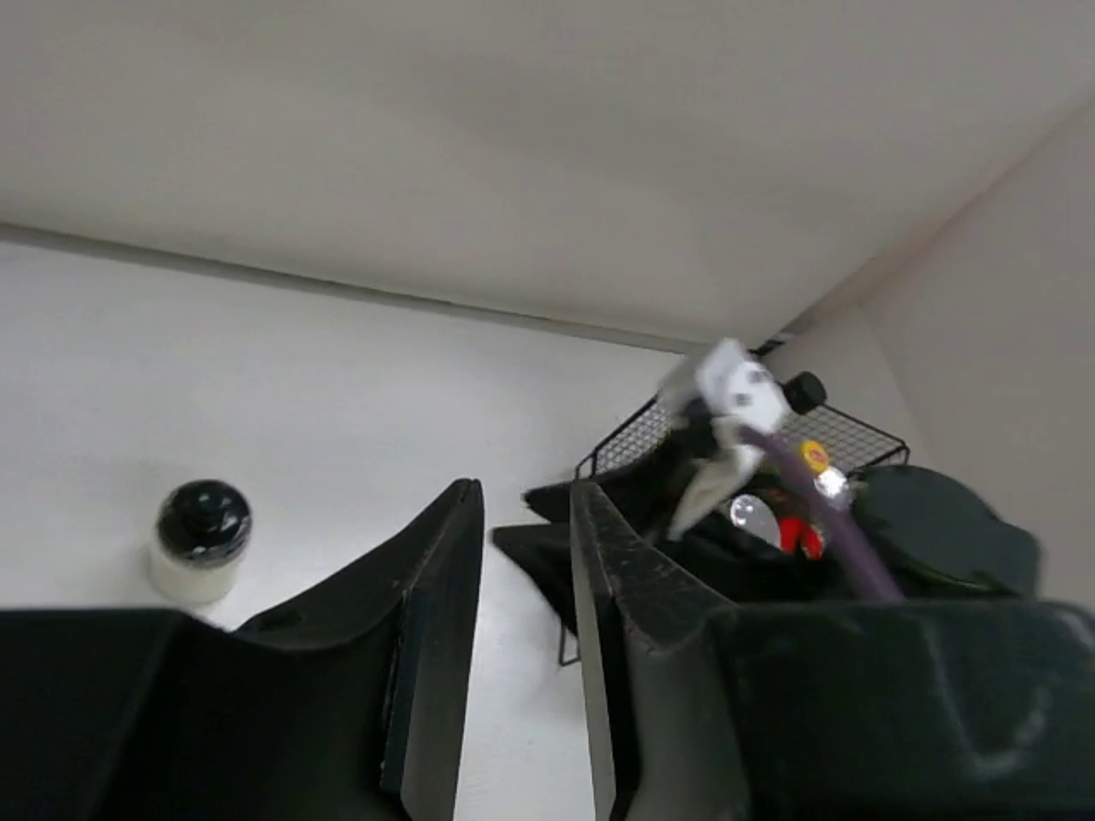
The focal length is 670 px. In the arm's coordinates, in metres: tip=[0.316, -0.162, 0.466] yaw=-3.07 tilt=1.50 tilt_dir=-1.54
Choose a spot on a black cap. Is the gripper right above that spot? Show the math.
Black cap: pixel (202, 525)
Going straight down, the gripper lands at: (251, 759)
Gap right in the picture ~ -0.073 m
Gap up in the picture ~ 0.118 m
Picture right, in the arm's axes = (cos(yaw), sin(yaw)) = (cos(-3.07), sin(-3.07)) = (-0.997, -0.072)
Picture up, in the arm's axes = (-sin(yaw), cos(yaw)) = (0.072, -0.997)
Move = gap right * picture right + gap up * picture up = -0.073 * (-0.997, -0.072) + 0.118 * (0.072, -0.997) = (0.081, -0.112) m
Target = tip + move = (0.316, -0.162) + (0.081, -0.112) = (0.397, -0.274) m
Distance to move = sqrt(0.081**2 + (-0.112)**2) = 0.138 m
Lined up (within 0.02 m)? 0.138 >= 0.02, so no
